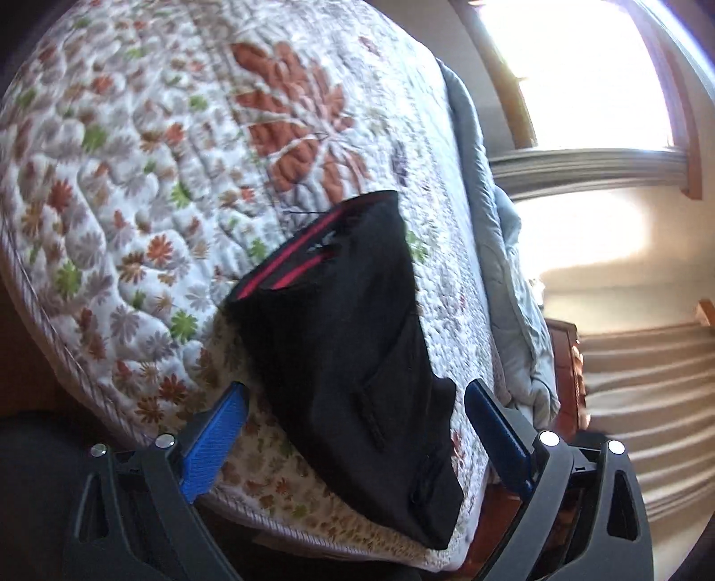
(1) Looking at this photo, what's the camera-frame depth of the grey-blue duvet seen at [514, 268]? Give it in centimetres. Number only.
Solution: 105.1
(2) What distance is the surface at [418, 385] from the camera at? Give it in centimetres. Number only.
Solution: 28.4
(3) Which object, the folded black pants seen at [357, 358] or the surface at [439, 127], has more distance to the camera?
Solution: surface at [439, 127]
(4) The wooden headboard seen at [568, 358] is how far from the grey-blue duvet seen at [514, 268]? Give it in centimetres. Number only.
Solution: 104.9
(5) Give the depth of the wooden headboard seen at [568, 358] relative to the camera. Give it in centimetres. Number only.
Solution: 147.7
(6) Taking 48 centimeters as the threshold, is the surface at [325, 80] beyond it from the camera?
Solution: No.
